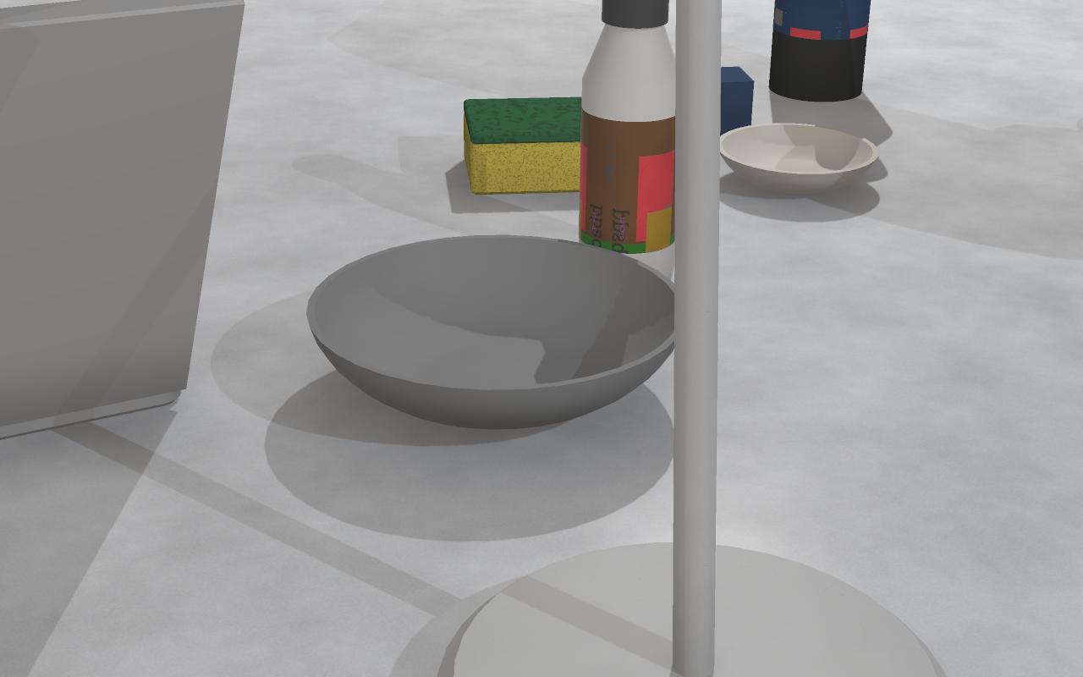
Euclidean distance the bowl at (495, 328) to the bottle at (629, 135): 11.0 cm
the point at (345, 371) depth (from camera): 60.7 cm
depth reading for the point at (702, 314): 43.6 cm
